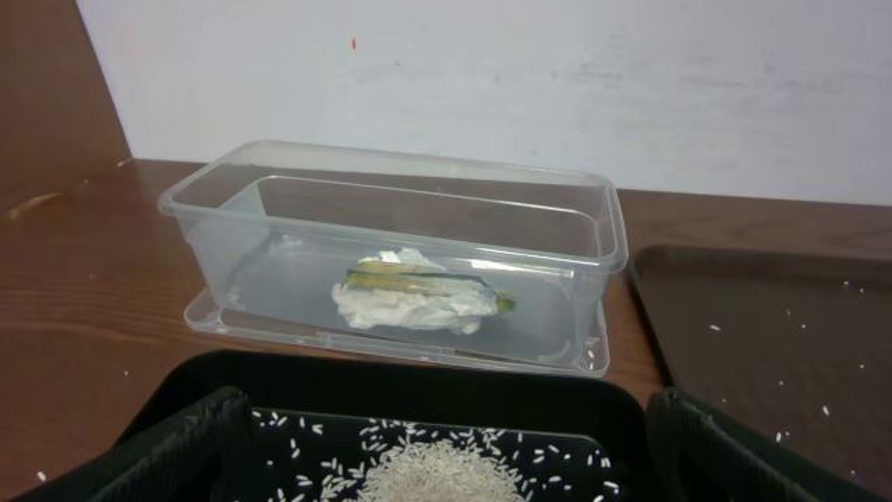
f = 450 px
| claw tip to the brown serving tray at pixel (770, 321) distance | 380 millimetres |
